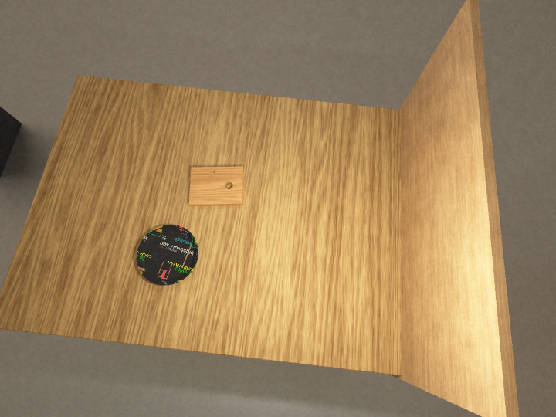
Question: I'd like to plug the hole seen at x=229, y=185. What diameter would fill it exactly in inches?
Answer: 0.9 inches

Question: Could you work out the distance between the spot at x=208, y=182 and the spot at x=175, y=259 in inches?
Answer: 10.1 inches

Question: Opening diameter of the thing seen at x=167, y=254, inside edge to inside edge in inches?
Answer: 6.7 inches

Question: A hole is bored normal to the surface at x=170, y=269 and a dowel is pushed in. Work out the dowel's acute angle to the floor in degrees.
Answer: 90 deg

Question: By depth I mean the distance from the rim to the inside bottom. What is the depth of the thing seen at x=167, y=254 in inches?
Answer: 0.5 inches

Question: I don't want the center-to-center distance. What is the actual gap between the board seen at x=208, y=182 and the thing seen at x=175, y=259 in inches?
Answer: 2.8 inches

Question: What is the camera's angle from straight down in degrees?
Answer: 18 deg

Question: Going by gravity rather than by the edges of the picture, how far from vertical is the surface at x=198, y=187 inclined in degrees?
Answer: 90 deg

